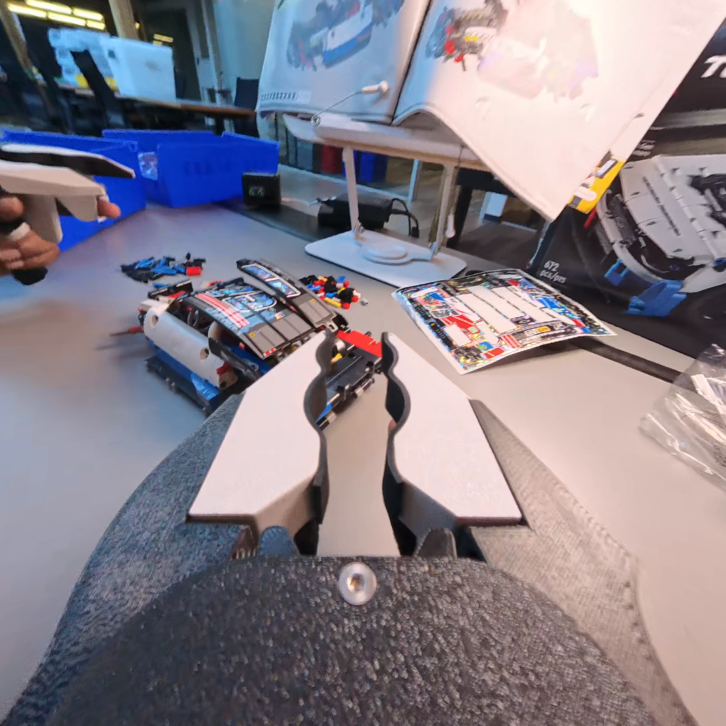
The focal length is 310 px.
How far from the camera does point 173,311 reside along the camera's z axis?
23.9 cm

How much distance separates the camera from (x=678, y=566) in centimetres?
17.6

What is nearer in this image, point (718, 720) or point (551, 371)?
point (718, 720)

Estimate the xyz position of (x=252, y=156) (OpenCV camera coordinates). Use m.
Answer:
(-0.241, -0.447, 0.682)

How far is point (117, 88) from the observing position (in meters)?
3.54

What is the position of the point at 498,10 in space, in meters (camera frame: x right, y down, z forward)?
(0.122, -0.318, 0.287)

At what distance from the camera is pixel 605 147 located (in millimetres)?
313

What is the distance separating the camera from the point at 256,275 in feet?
0.76

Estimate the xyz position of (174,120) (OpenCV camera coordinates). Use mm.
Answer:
(-1844, -2367, 3059)

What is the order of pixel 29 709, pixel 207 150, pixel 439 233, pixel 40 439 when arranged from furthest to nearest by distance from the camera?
pixel 207 150
pixel 439 233
pixel 40 439
pixel 29 709

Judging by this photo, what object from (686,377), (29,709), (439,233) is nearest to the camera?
(29,709)

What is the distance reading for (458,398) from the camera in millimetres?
95

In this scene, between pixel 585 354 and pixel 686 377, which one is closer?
pixel 686 377

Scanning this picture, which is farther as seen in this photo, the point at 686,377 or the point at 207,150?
the point at 207,150

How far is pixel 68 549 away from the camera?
155 millimetres

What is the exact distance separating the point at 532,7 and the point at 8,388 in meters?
0.54

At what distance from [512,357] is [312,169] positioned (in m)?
5.69

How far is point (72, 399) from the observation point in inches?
9.00

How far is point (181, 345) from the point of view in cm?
22.5

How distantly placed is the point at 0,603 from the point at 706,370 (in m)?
0.52

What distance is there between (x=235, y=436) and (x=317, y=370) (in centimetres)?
3.5

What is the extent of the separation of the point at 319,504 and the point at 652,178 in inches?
17.65

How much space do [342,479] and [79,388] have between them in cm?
21.5
